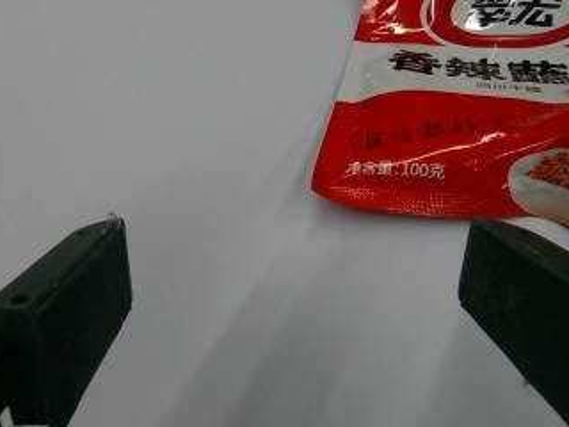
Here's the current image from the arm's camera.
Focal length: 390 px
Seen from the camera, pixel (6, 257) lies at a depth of 6.6in.
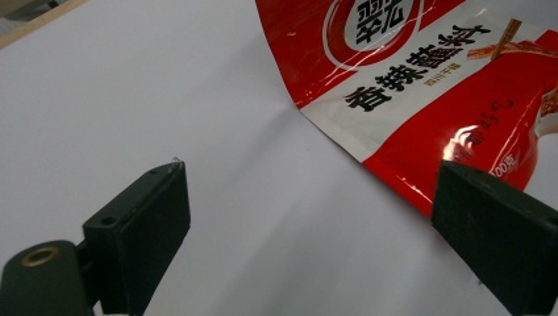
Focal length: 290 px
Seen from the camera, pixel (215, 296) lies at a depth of 5.4in.
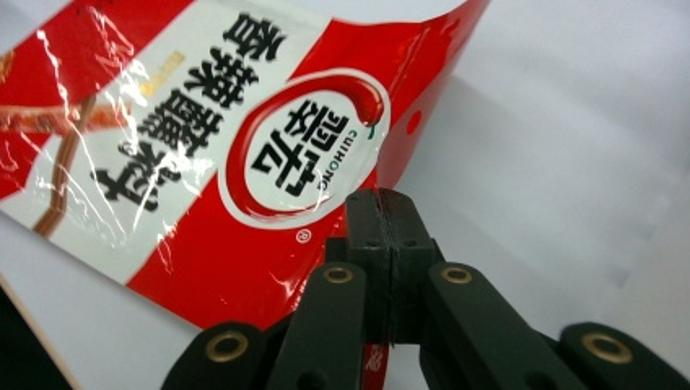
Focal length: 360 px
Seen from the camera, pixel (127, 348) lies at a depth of 4.7in.
